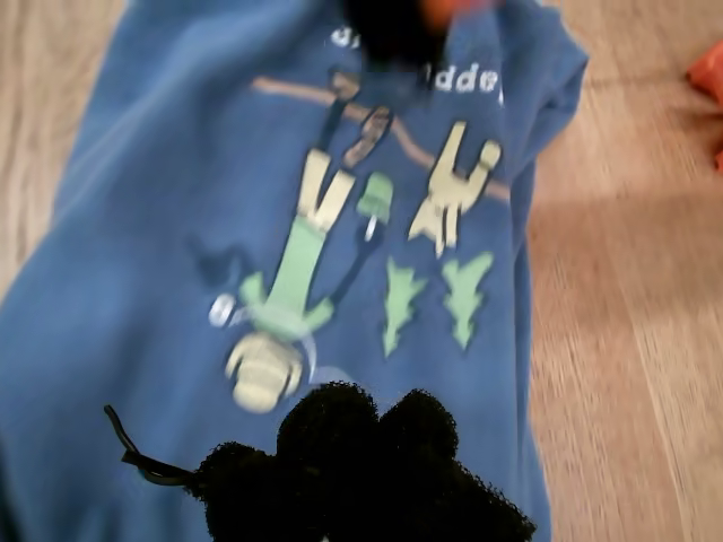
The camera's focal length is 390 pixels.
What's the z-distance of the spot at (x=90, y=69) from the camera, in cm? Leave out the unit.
18.8
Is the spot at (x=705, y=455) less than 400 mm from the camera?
Yes
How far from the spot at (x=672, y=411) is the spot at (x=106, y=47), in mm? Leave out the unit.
326
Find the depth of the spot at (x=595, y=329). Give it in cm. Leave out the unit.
19.5
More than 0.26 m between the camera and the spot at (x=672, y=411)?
No
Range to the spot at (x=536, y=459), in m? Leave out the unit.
0.176
